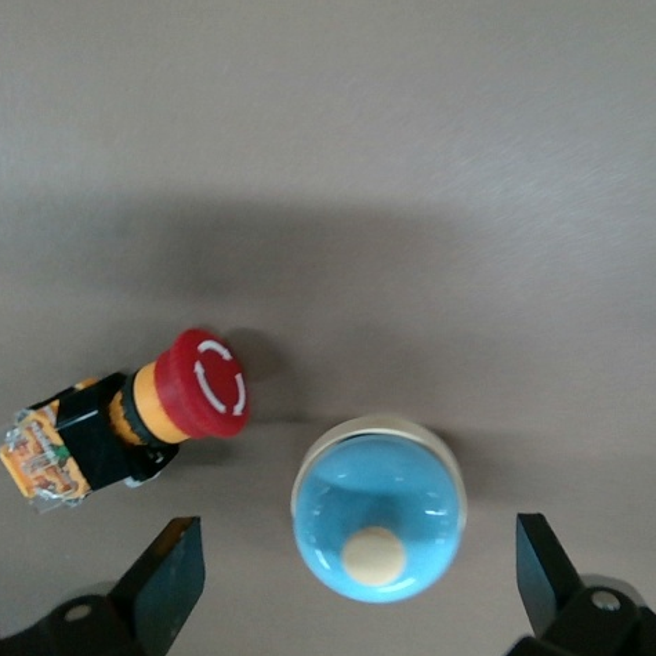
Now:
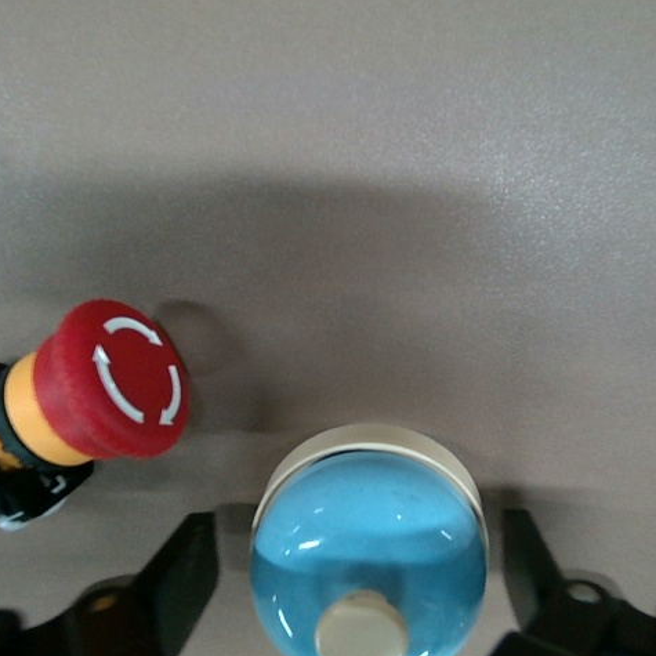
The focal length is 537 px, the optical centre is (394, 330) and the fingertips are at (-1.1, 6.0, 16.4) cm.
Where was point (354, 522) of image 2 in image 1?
[369, 483]
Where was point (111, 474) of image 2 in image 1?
[190, 453]
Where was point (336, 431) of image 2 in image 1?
[354, 422]
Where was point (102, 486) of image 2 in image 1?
[184, 462]
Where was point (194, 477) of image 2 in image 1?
[250, 454]
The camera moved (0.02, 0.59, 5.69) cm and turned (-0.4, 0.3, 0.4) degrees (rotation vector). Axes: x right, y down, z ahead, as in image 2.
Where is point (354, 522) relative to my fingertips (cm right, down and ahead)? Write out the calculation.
Same point in image 1: (369, 483)
Lens distortion: small
With the camera's turn undone = (369, 483) rotated by (0.4, -0.3, -0.4) degrees = (367, 479)
Parallax in y = 479 - 522 = -43 px
Pixels from centre = 479 - 330 = 149 px
Depth = (focal length * move down - pixels from centre * move ahead) / parallax = (537 * 0.59 - 149 * 5.69) / (-43) = (316.83 - 847.81) / (-43) = -530.98 / (-43) = 12.3 cm
Right of the camera = (x - centre x) * depth / focal length = (354 - 394) * 12.3 / 537 = -0.9 cm
Down from the camera = (y - centre y) * depth / focal length = (522 - 330) * 12.3 / 537 = 4.4 cm
Offset = (right, down, depth) - fingertips = (-0.9, 4.4, 12.3) - (-1.1, 6.0, 16.4) = (0.2, -1.6, -4.1) cm
Between the fingers? no
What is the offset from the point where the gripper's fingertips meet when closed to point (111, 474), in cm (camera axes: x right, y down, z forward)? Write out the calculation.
Same point in image 1: (190, 453)
Lens distortion: small
With the camera's turn undone = (190, 453) rotated by (0.4, -0.3, -0.4) degrees = (188, 451)
Parallax in x = 188 - 111 = 77 px
Pixels from centre = 188 - 394 = -206 px
Depth = (focal length * move right - pixels from centre * move ahead) / parallax = (537 * 0.02 - (-206) * 5.69) / 77 = (10.74 - (-1172.14)) / 77 = 1182.88 / 77 = 15.4 cm
Right of the camera = (x - centre x) * depth / focal length = (111 - 394) * 15.4 / 537 = -8.1 cm
Down from the camera = (y - centre y) * depth / focal length = (474 - 330) * 15.4 / 537 = 4.1 cm
Offset = (right, down, depth) - fingertips = (-8.1, 4.1, 15.4) - (-1.1, 6.0, 16.4) = (-7.0, -1.9, -1.0) cm
Between the fingers? no
